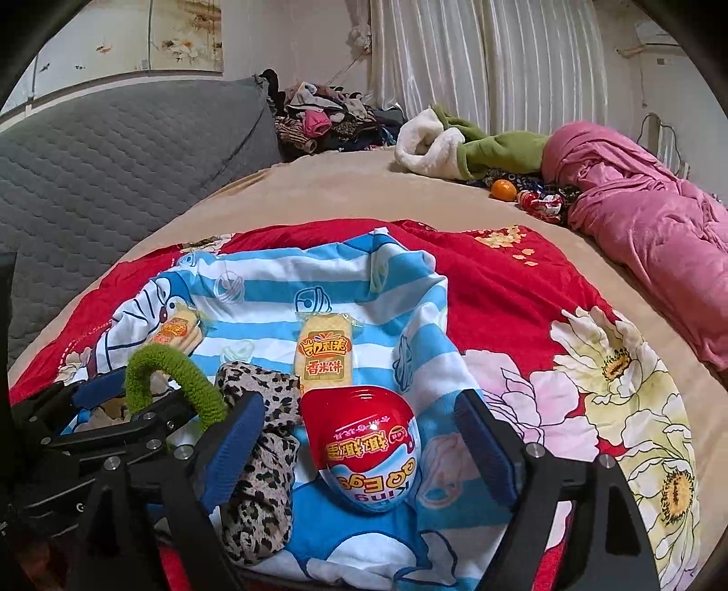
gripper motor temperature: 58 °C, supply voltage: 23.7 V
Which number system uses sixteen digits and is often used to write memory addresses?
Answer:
Hexadecimal
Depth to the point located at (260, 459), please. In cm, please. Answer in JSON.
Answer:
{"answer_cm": 10.7}
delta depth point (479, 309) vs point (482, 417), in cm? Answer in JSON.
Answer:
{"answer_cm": 15.4}
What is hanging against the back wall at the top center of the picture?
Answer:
A pale curtain
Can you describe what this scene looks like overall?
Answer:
It is a bedroom with a large bed covered in a tan sheet, with a red floral blanket and a striped cartoon cloth spread out near the camera. Packaged snacks and a leopard-print cloth lie on the striped cloth, and black gripper parts show at the bottom. Bedding and a heap of clothes are piled toward the back.
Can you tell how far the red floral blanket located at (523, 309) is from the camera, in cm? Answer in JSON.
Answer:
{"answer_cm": 22.4}
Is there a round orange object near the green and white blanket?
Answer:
Yes, there is.
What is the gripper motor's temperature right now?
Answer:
The gripper motor's temperature is 58 °C.
